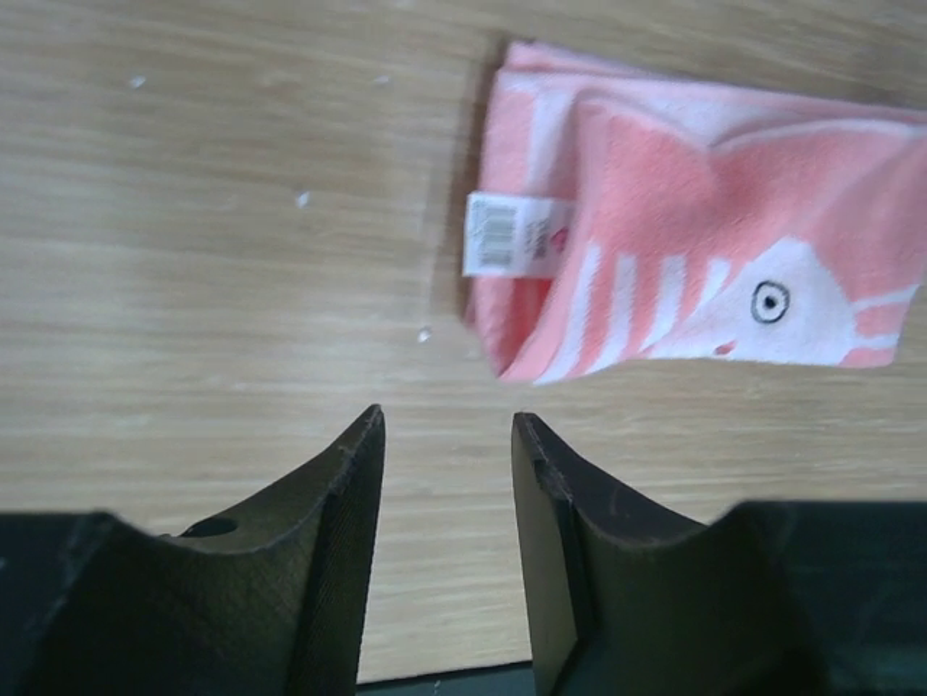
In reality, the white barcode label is 4.0 centimetres wide.
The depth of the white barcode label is 22.4 centimetres.
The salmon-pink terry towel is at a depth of 23.3 centimetres.
